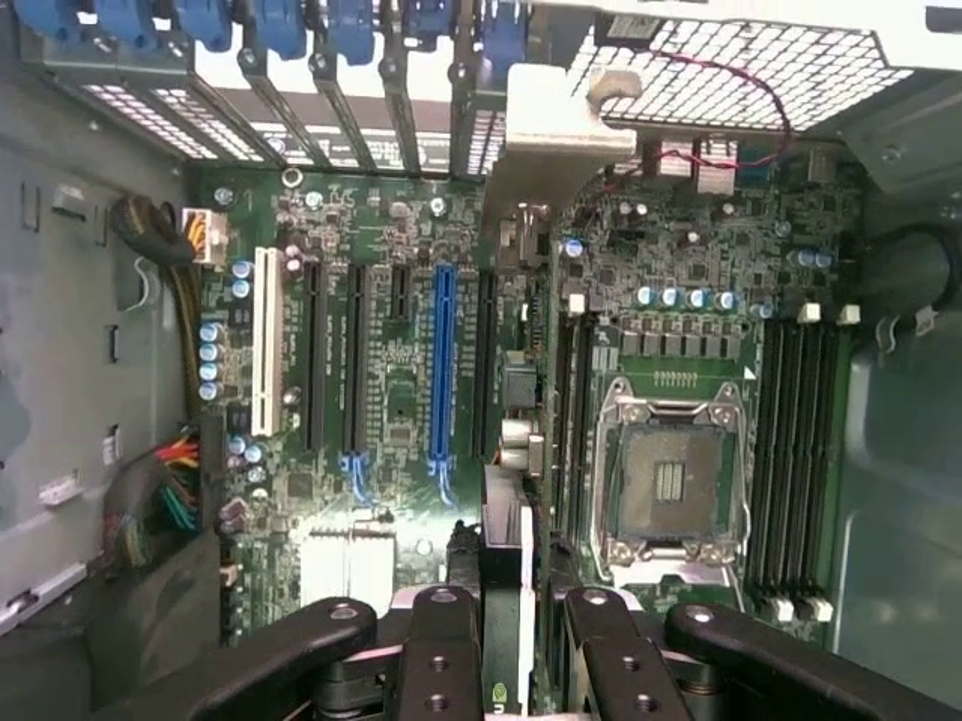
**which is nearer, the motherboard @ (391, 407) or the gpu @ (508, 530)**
the gpu

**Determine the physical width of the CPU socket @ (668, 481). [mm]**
78 millimeters

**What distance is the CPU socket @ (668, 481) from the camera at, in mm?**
296 millimeters

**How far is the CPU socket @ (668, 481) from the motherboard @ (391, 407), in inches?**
5.6 inches

